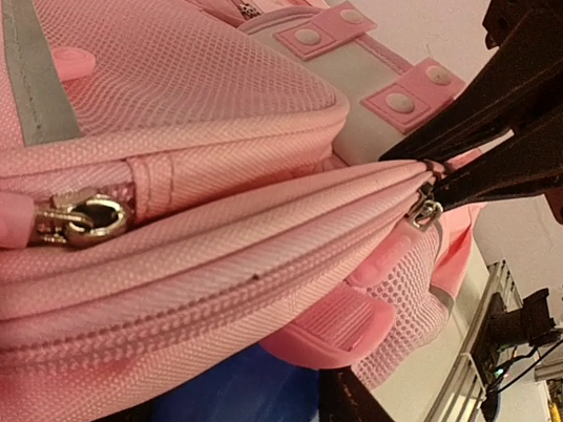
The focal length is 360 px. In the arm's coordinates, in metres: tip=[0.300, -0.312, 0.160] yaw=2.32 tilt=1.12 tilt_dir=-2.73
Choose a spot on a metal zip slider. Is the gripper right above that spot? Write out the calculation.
Metal zip slider: at (81, 219)
Where the gripper would land: (247, 370)
Error right in the picture ≈ -0.055 m
Error up in the picture ≈ 0.019 m
Picture right, in the arm's axes = (cos(yaw), sin(yaw)) = (cos(2.32), sin(2.32)) = (-0.681, 0.732)
Picture up, in the arm's axes = (-sin(yaw), cos(yaw)) = (-0.732, -0.681)
Move = error right × picture right + error up × picture up = -0.055 × (-0.681, 0.732) + 0.019 × (-0.732, -0.681) = (0.024, -0.053) m
Goal = tip + move = (0.300, -0.312) + (0.024, -0.053) = (0.324, -0.365) m
Distance to move = √(0.024² + (-0.053)²) = 0.058 m
Lined up (within 0.02 m)? 0.058 ≥ 0.02, so no
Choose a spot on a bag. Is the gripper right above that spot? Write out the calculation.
Bag: at (219, 127)
Where the gripper would land: (247, 370)
Error right in the picture ≈ -0.034 m
Error up in the picture ≈ 0.043 m
Picture right, in the arm's axes = (cos(yaw), sin(yaw)) = (cos(2.32), sin(2.32)) = (-0.681, 0.732)
Picture up, in the arm's axes = (-sin(yaw), cos(yaw)) = (-0.732, -0.681)
Move = error right × picture right + error up × picture up = -0.034 × (-0.681, 0.732) + 0.043 × (-0.732, -0.681) = (-0.008, -0.054) m
Goal = tip + move = (0.300, -0.312) + (-0.008, -0.054) = (0.292, -0.366) m
Distance to move = √((-0.008)² + (-0.054)²) = 0.055 m
Lined up (within 0.02 m)? 0.055 ≥ 0.02, so no
